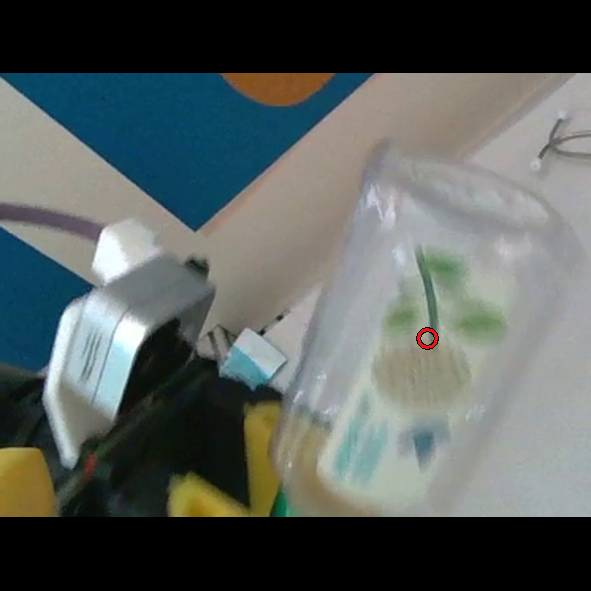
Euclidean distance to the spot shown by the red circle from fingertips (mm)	60
